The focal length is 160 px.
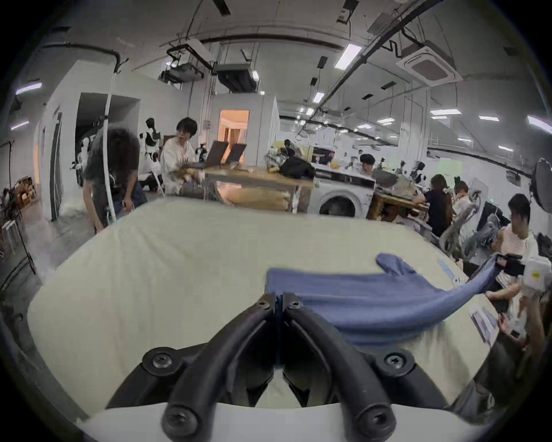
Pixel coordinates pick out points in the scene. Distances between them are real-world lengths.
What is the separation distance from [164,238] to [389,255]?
2.783 feet

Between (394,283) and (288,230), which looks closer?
(394,283)

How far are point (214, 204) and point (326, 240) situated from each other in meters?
0.553

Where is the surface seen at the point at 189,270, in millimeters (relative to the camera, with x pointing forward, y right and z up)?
(374, -225, -125)

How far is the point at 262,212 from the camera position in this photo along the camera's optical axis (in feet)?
2.550

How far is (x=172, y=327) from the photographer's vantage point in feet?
0.762

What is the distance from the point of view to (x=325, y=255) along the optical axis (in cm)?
53.5

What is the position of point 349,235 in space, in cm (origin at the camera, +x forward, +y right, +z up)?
(69.5, 33.3, -6.3)

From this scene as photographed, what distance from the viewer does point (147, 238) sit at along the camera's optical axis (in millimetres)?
434

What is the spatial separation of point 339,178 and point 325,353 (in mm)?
1401

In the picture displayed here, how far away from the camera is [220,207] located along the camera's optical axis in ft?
2.474

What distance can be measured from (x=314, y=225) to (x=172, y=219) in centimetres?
61.3

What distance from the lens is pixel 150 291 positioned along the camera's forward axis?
28.1 cm

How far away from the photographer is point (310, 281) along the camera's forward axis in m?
0.414

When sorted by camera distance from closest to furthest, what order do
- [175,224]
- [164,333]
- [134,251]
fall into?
1. [164,333]
2. [134,251]
3. [175,224]

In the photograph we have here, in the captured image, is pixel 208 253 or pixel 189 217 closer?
pixel 208 253

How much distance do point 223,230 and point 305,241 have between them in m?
0.303

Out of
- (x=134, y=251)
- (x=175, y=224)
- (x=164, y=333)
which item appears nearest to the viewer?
(x=164, y=333)

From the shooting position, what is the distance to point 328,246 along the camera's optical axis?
58.6 centimetres

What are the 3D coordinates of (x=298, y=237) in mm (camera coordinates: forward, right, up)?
(617, 83, -60)

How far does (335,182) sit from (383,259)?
2.978 ft

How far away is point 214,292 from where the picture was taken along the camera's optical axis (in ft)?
1.096
